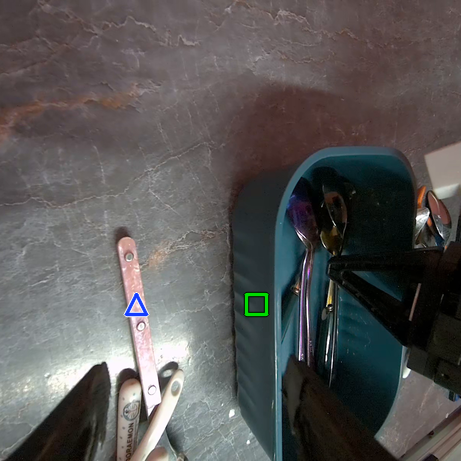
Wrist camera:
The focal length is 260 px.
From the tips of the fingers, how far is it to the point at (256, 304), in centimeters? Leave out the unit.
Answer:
9.7
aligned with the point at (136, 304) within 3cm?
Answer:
nope
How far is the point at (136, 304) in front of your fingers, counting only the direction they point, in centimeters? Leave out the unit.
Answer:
7.1
